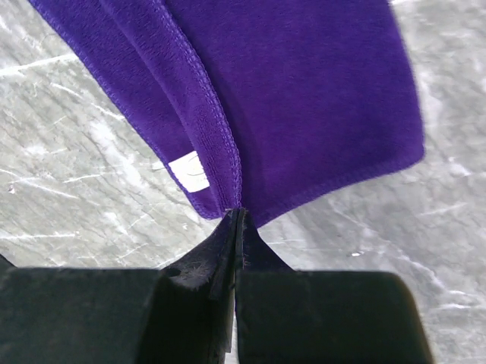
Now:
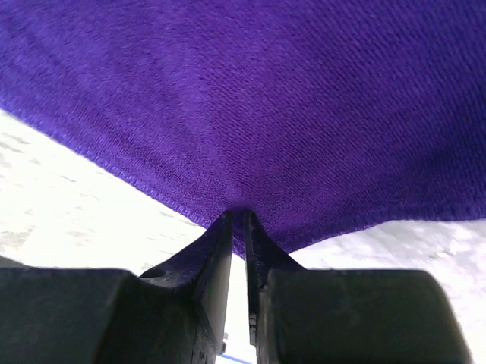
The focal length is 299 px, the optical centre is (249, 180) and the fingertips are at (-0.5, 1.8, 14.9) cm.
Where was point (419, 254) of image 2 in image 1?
[339, 252]
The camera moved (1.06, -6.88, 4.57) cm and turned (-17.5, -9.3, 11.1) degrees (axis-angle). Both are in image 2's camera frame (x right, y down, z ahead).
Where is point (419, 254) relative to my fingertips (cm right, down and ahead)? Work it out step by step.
In image 1: (339, 252)
Lens distortion: small
With the camera's turn undone = (339, 252) rotated by (17.5, 9.3, -11.1) degrees = (397, 137)
Disparity in y = 137 - 254 = -117 px
Pixels from centre = 137 - 180 = -43 px
Depth = (focal length * move down - pixels from centre * move ahead) / disparity = (299 * (-6.88) - (-43) * 4.57) / (-117) = (-2057.12 - (-196.51)) / (-117) = -1860.61 / (-117) = 15.9 cm
Right of the camera: about 9.2 cm
Down from the camera: about 4.0 cm
From the fingertips = (right, down, depth) - fingertips = (9.2, 4.0, 15.9) - (-0.5, 1.8, 14.9) = (9.7, 2.2, 1.0) cm
Would closing now pinch that exact spot? no
